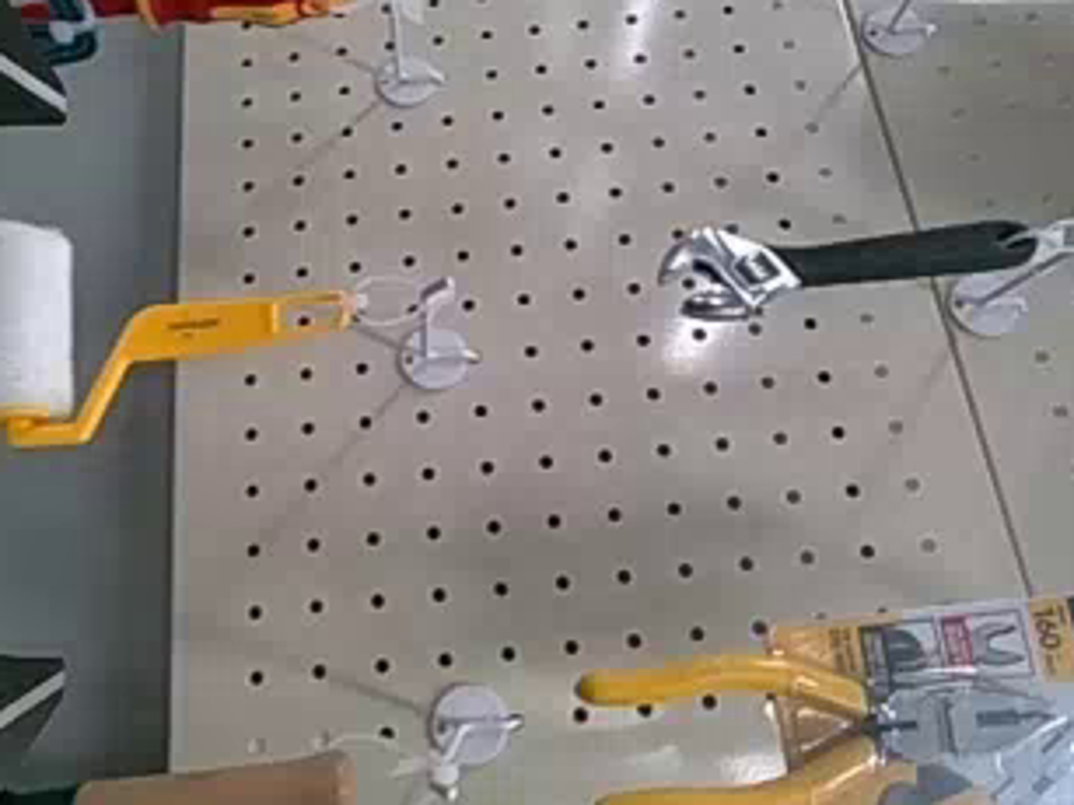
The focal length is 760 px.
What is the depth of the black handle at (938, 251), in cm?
30.6
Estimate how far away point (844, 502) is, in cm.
35.9
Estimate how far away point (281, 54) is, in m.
0.453
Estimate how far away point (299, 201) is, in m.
0.421
